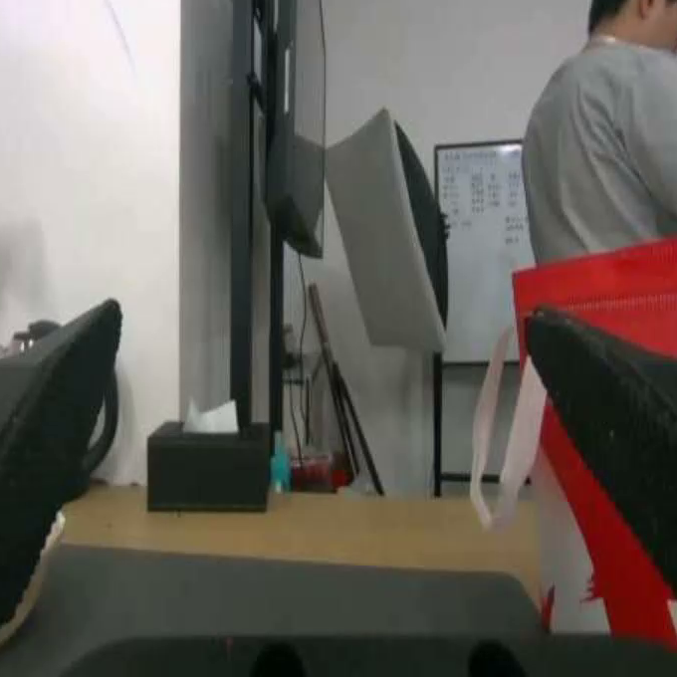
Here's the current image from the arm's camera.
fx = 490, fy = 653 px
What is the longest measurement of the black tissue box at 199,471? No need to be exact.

approximately 20 centimeters

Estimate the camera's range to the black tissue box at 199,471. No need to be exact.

approximately 81 centimeters

